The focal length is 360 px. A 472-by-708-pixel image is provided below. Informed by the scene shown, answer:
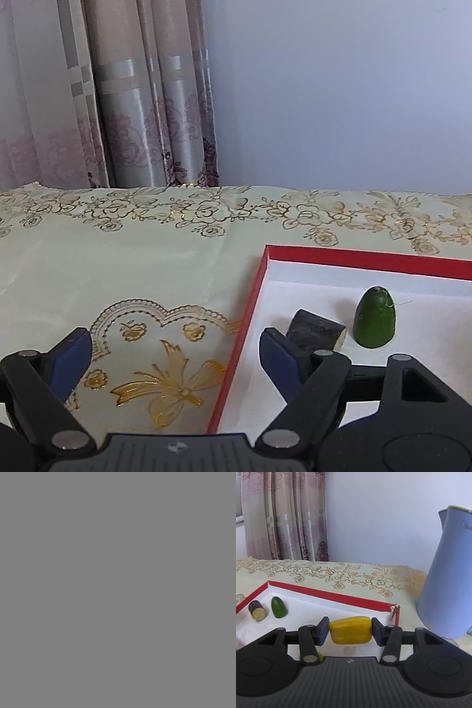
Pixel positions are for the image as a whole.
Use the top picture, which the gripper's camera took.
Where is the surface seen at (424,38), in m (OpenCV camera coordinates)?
(0.517, -0.510, 0.745)

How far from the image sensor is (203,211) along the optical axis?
42.3 cm

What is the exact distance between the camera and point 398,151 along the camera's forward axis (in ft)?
3.10

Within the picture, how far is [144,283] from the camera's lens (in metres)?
0.31

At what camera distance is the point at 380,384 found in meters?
0.09

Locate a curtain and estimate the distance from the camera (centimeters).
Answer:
(103, 64), 67.1 centimeters

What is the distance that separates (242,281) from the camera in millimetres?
312

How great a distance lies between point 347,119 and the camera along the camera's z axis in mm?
977

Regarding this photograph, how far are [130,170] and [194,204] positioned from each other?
41.4 centimetres

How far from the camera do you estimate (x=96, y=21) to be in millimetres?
615

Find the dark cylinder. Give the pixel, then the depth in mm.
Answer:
(316, 331), 215 mm

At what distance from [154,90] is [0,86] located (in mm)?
366

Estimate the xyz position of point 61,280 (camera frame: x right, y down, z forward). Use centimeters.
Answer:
(-16.8, 4.2, 31.7)

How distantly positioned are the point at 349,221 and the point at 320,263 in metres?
0.12

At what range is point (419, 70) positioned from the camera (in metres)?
0.80

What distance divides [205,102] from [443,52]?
77.2 cm

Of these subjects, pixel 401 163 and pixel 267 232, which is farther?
pixel 401 163

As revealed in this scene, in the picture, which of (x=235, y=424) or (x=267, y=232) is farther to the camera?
(x=267, y=232)

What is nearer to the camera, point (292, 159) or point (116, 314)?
point (116, 314)
